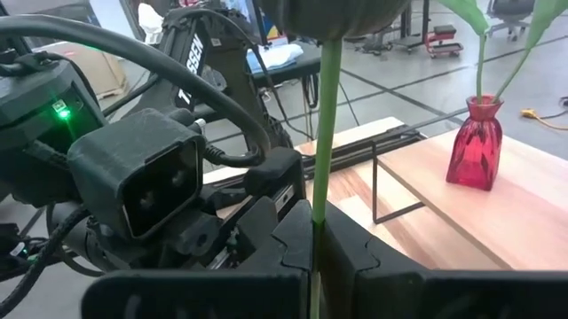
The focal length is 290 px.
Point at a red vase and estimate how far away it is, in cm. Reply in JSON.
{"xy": [474, 163], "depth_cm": 35.8}
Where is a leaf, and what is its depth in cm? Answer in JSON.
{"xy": [477, 22], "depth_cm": 31.6}
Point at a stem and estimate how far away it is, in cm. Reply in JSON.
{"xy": [332, 45], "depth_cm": 7.2}
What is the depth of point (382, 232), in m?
0.53
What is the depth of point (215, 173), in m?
0.81
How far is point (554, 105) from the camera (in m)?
2.36
